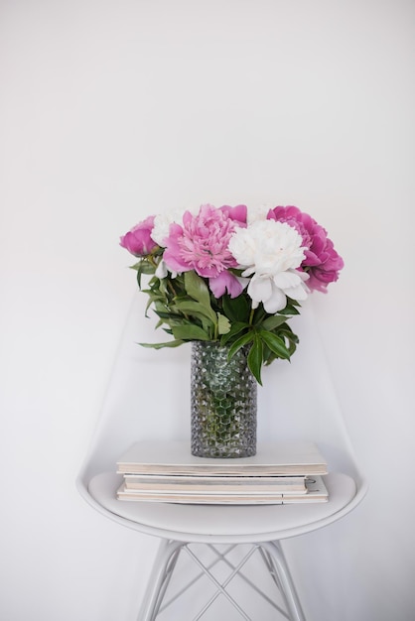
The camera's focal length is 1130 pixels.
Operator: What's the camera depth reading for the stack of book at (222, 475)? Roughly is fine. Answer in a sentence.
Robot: Measured from the camera, the stack of book at (222, 475) is 6 ft away.
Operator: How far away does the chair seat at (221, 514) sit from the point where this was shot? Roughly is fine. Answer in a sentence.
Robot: From the look of it, the chair seat at (221, 514) is 5 ft from the camera.
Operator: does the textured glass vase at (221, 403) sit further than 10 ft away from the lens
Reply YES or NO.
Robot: NO
